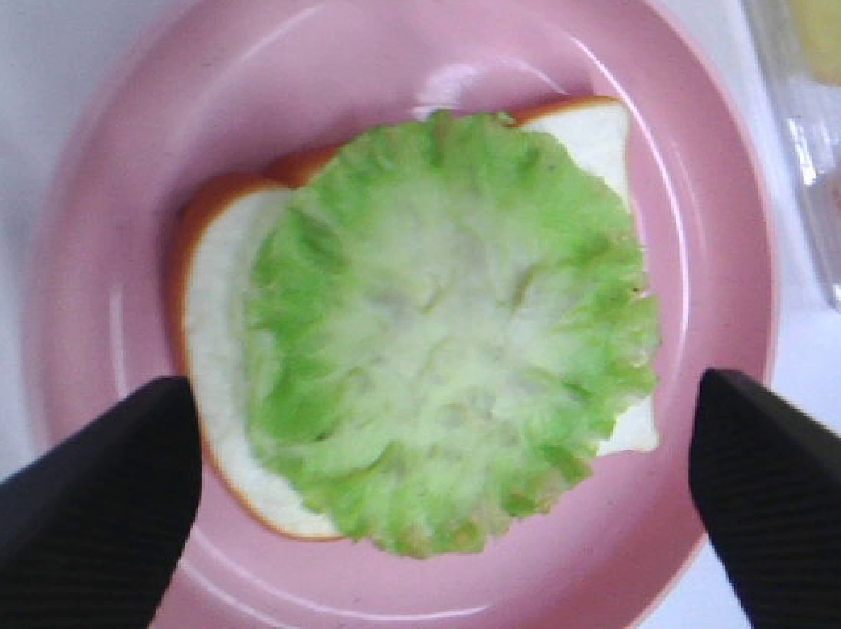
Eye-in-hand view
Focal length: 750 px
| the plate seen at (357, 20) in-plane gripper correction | left 2 centimeters and up 5 centimeters |
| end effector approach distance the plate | 10 centimeters |
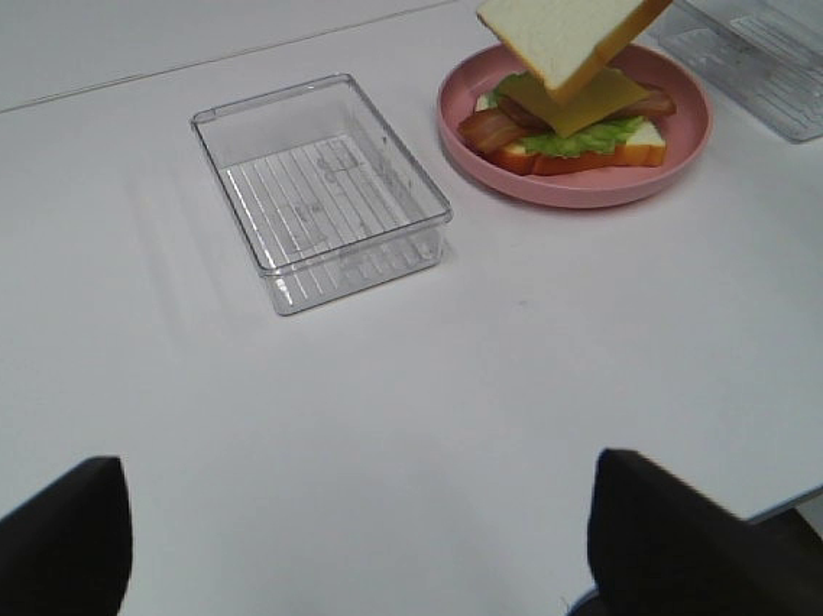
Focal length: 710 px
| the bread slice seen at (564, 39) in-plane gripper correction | right 14 centimeters and up 7 centimeters |
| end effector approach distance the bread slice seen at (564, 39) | 41 centimeters |
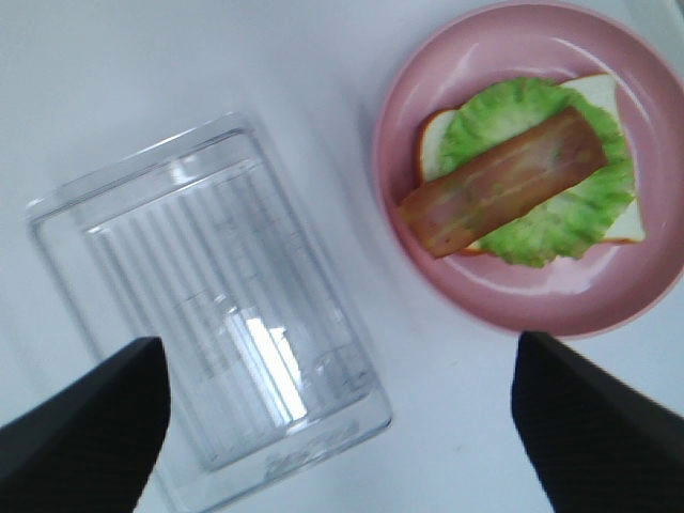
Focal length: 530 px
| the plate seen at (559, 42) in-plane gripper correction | right 14 centimeters and up 7 centimeters |
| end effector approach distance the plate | 26 centimeters |
